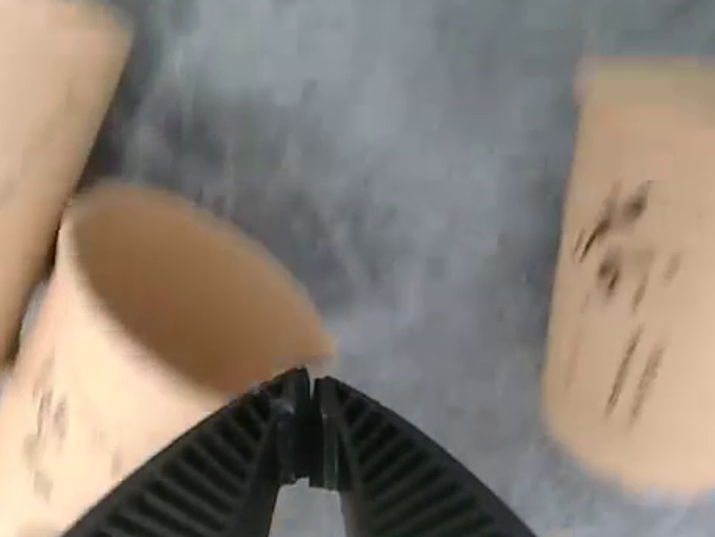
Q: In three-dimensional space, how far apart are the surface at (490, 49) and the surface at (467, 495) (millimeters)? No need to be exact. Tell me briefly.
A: Close to 131 millimetres.
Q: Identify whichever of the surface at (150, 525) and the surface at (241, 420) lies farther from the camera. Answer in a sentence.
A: The surface at (241, 420) is more distant.
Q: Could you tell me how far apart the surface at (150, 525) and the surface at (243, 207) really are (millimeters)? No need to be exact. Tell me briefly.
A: 123 millimetres
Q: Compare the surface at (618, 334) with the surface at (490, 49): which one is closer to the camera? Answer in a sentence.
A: The surface at (618, 334) is nearer.
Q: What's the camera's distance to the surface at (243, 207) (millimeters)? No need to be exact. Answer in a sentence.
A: It's roughly 202 millimetres from the lens.
